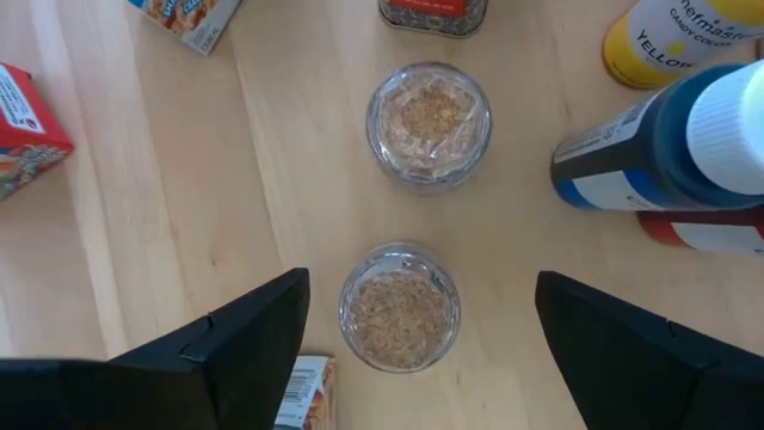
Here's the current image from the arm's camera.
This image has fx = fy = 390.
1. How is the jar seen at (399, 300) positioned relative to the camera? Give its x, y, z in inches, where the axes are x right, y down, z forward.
(0.2, 0.9, 4.5)
